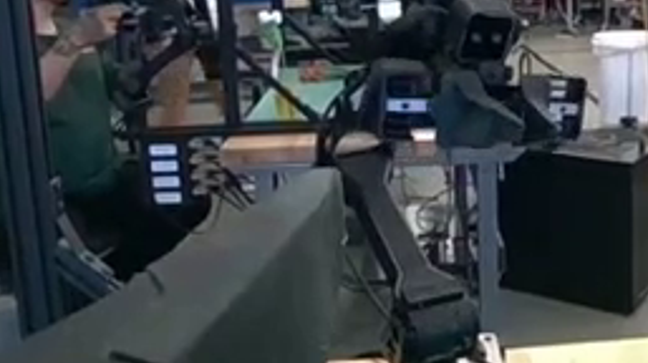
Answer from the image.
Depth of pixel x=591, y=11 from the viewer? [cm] ~501.9 cm
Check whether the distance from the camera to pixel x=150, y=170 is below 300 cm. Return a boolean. true
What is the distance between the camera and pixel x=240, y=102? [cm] ~233.2 cm
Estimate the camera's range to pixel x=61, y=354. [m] ~0.067 m
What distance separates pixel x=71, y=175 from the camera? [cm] ~234.0 cm
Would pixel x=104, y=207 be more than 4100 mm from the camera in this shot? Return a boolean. false
